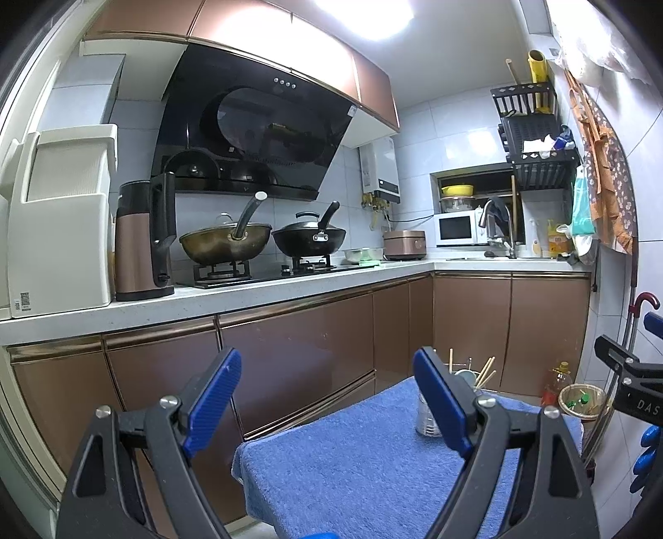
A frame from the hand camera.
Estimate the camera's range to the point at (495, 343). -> Approx. 109 cm
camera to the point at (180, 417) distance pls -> Approx. 7 cm
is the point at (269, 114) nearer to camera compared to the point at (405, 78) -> Yep
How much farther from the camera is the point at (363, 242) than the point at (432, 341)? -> Approx. 42 cm
